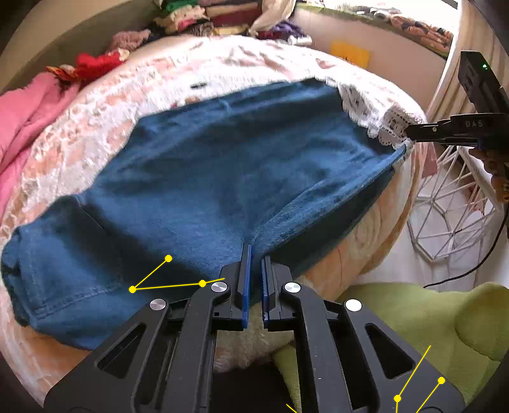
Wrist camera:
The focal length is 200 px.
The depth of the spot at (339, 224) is 0.14 metres.
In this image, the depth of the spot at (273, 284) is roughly 0.08 metres.
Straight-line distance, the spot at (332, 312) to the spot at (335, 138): 0.18 metres.
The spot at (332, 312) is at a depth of 0.07 metres.
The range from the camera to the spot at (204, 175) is 0.16 metres.
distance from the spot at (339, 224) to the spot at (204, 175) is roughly 0.12 metres
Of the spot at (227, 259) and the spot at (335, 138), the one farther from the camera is the spot at (335, 138).
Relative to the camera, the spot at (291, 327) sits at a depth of 0.06 metres.
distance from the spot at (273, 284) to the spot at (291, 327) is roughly 0.02 metres
